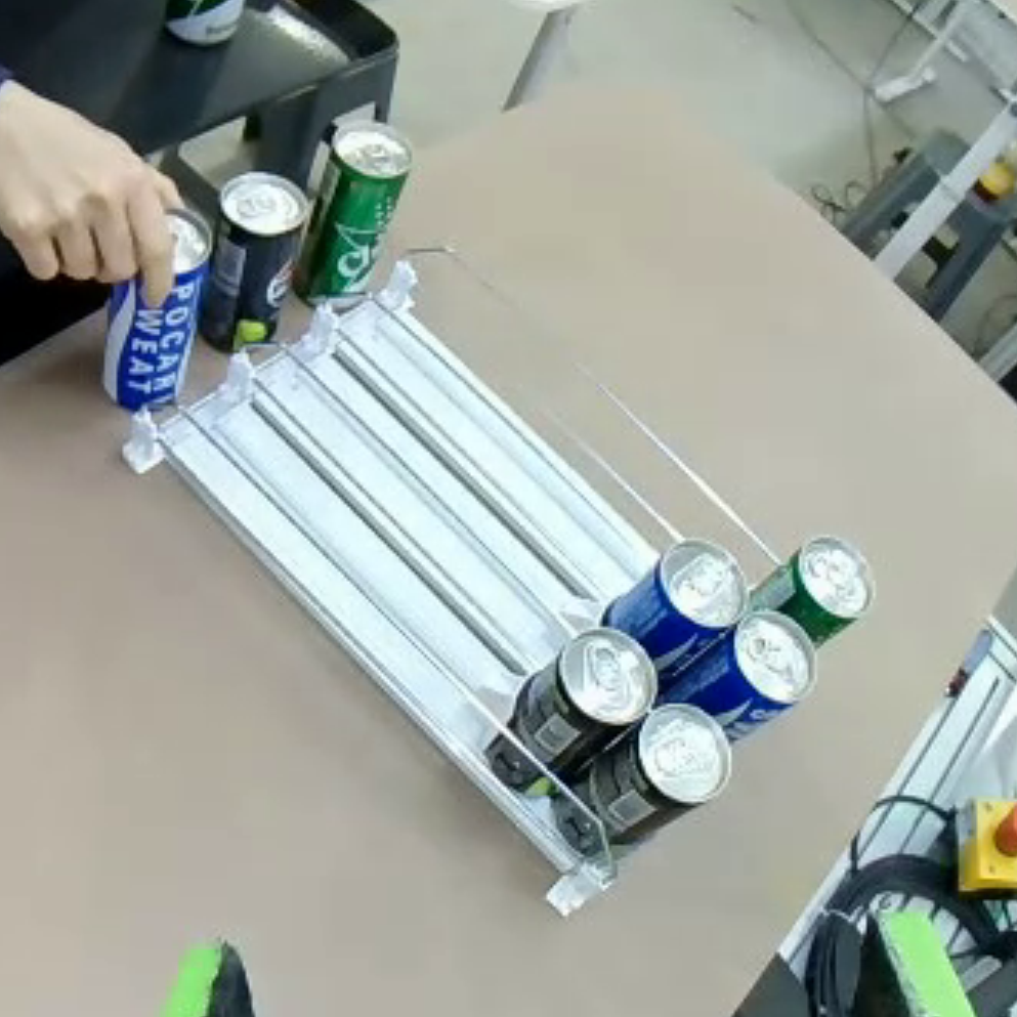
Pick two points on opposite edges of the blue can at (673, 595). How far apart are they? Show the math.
Physical size ≈ 4.7 cm
Opposite edges: (651, 571), (714, 638)
Size in the image = √((714 − 651)² + (638 − 571)²) = 92 px
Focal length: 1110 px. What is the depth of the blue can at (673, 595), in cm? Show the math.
Depth = focal length × physical size ÷ size in the image = 1110 × 4.7 ÷ 92 = 56.7 cm
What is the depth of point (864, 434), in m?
0.881
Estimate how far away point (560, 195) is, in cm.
88.0
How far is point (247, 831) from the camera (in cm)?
58.1
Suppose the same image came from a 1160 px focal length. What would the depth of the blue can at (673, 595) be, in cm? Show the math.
Depth = focal length × physical size ÷ size in the image = 1160 × 4.7 ÷ 92 = 59.3 cm
